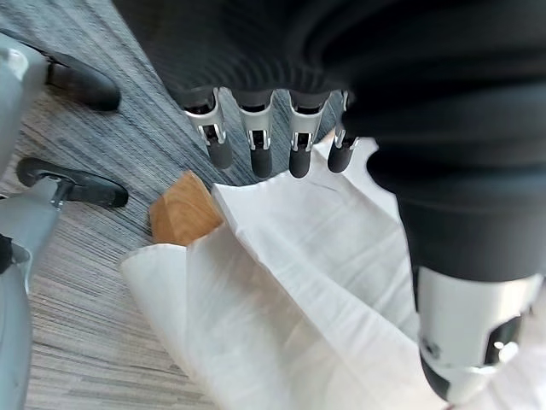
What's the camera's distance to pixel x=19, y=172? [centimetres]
49.0cm

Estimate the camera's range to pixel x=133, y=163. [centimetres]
58.8cm

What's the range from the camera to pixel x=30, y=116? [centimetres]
47.4cm

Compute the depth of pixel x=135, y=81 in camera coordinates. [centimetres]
52.9cm

